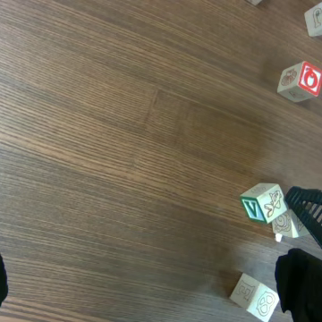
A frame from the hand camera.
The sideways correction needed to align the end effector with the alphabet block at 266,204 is 12 cm right.
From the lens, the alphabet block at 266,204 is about 28 cm away.
